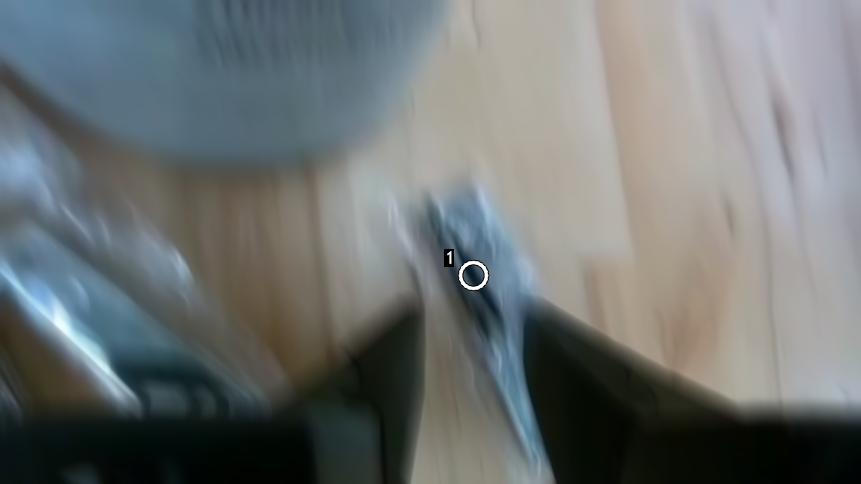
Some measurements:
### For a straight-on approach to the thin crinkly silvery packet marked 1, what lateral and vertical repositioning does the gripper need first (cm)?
Right: 0.1 cm and up: 0.4 cm.

